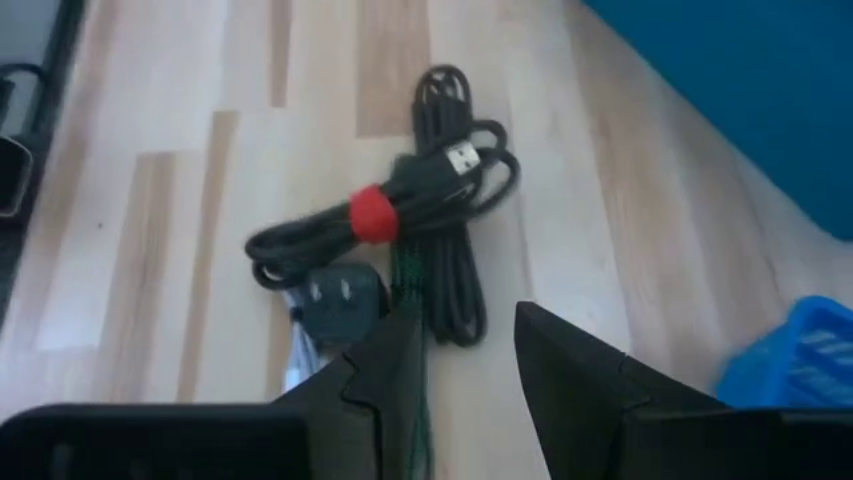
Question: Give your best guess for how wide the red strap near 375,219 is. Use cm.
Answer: A gripper closing on the red strap near 375,219 needs an opening of about 1.9 cm.

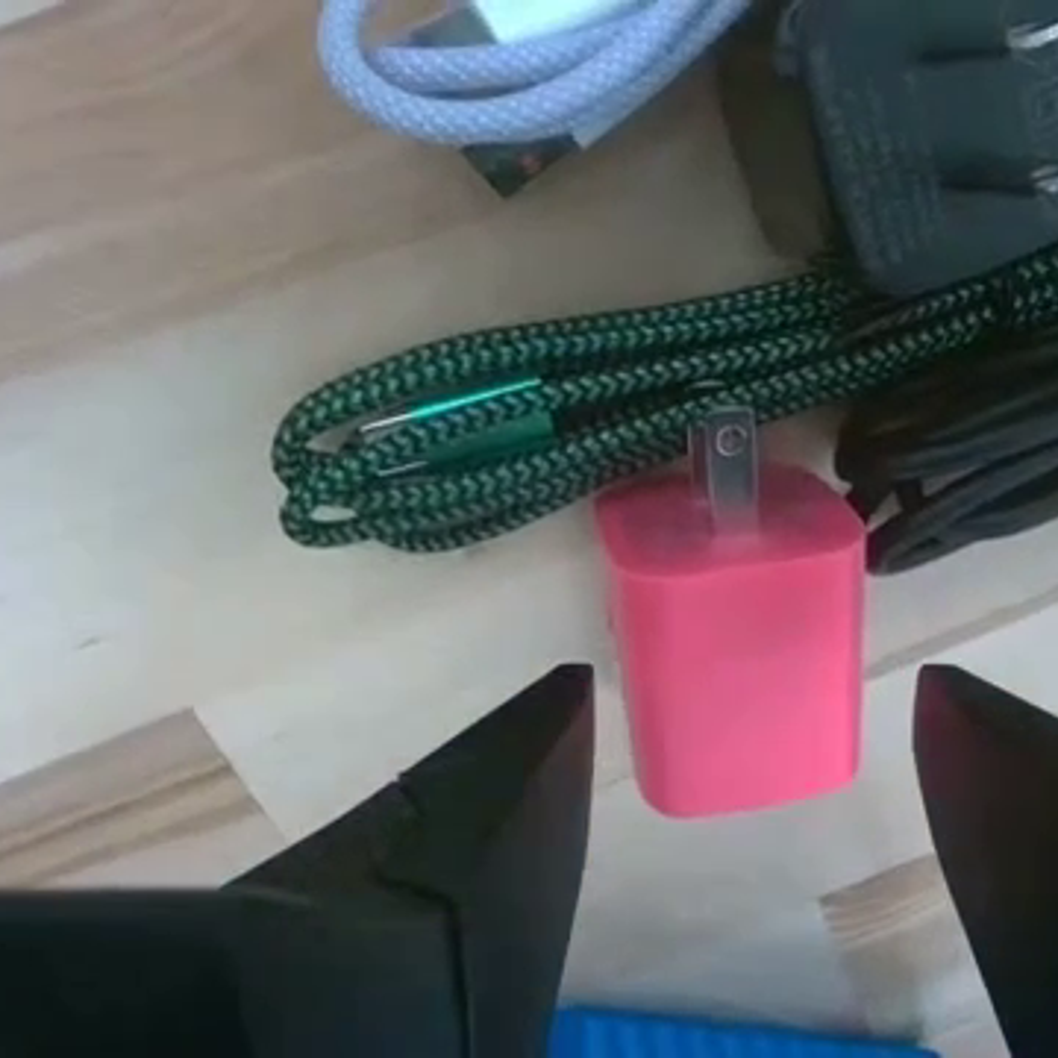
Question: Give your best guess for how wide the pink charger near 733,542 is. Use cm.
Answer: A gripper closing on the pink charger near 733,542 needs an opening of about 3.2 cm.

